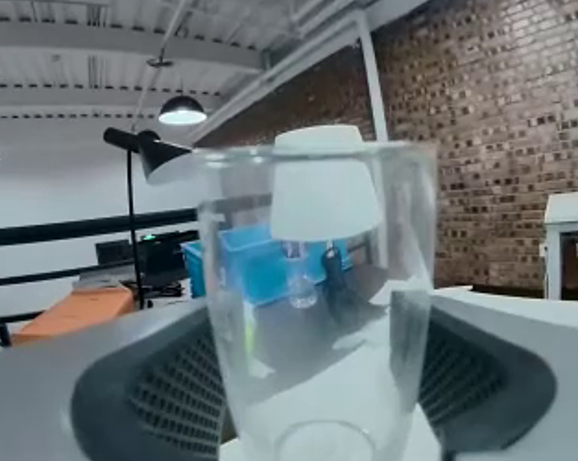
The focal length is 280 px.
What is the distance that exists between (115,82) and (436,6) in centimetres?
455.1

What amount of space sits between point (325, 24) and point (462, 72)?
1.575m

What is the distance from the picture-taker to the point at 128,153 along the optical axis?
0.648 metres

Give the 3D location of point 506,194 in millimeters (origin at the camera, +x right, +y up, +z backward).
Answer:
(1484, 179, -1580)

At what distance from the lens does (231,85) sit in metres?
4.395

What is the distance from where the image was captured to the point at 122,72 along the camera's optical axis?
11.264 ft

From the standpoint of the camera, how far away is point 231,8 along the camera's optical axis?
2.284m

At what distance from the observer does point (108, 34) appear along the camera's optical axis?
2.315m

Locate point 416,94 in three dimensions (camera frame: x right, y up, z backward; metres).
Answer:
(1.026, 1.062, -1.906)

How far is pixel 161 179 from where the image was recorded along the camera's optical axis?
0.622m

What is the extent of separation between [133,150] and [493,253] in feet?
7.234

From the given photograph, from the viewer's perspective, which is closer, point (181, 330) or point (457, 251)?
point (181, 330)

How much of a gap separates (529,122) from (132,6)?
11.972 feet

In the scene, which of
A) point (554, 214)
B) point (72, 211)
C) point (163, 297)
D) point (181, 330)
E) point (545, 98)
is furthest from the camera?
point (72, 211)

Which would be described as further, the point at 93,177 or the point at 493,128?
the point at 93,177

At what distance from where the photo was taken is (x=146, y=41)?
8.406 ft

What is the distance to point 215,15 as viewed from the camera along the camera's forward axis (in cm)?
221.2

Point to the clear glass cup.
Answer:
(313, 338)
